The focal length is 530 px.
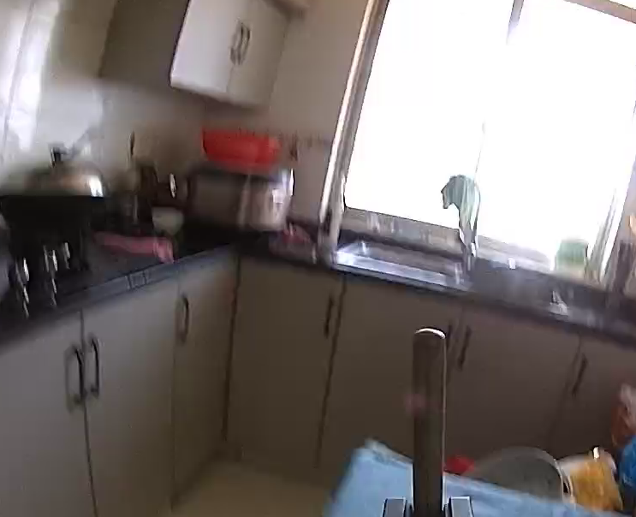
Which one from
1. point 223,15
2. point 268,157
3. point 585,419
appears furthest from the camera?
point 268,157

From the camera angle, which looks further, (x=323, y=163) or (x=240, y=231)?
(x=323, y=163)

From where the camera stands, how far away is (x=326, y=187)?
2167 millimetres

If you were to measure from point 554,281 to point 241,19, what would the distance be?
5.048 ft

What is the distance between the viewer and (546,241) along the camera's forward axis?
2000mm

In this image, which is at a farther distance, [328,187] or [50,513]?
[328,187]

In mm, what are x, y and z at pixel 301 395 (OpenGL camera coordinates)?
(-59, -448, -1708)

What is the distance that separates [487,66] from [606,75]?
1.629 feet

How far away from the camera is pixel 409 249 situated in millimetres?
2055

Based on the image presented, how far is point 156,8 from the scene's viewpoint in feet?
4.833

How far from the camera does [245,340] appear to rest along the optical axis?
5.703 ft

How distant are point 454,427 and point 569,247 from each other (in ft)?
2.979

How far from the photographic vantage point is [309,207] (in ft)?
7.182

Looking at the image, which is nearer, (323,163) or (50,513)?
(50,513)

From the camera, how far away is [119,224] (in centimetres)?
164.8

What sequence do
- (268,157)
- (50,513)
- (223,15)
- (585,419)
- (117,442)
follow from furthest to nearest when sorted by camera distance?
1. (268,157)
2. (223,15)
3. (585,419)
4. (117,442)
5. (50,513)

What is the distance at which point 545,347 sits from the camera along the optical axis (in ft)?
4.736

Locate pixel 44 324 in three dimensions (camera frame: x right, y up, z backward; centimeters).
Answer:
(-50.9, -9.1, -87.1)

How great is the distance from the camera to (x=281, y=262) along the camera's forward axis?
5.465ft

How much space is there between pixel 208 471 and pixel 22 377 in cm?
104.1

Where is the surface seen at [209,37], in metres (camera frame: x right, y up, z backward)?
(-0.381, 0.737, -1.610)

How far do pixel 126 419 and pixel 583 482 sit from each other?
104.4 centimetres

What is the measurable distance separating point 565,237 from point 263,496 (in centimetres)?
152.6
